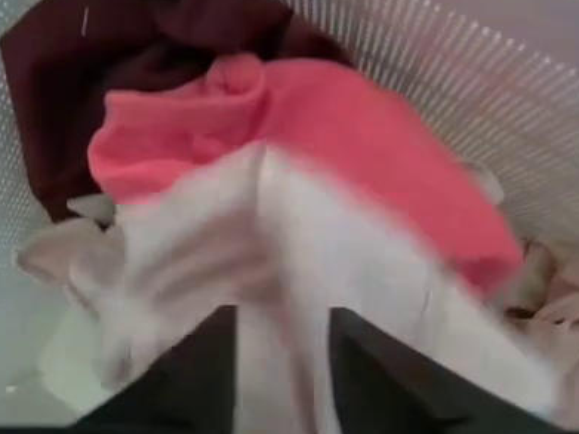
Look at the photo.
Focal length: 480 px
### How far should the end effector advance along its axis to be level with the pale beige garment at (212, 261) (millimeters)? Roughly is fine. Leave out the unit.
34

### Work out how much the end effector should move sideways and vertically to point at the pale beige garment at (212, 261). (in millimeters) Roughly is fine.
left: 19, up: 2

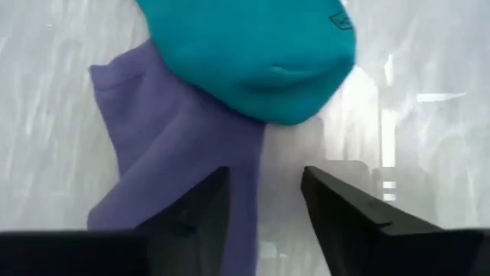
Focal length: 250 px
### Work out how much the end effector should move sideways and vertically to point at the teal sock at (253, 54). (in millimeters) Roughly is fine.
left: 7, up: 52

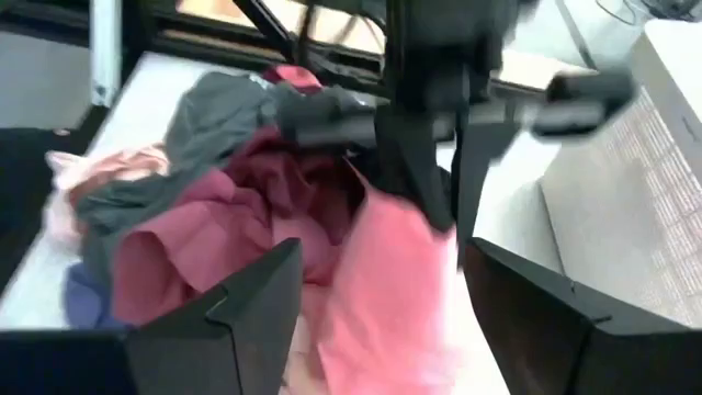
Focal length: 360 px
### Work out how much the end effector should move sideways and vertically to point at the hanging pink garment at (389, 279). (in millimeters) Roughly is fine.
right: 11, down: 54

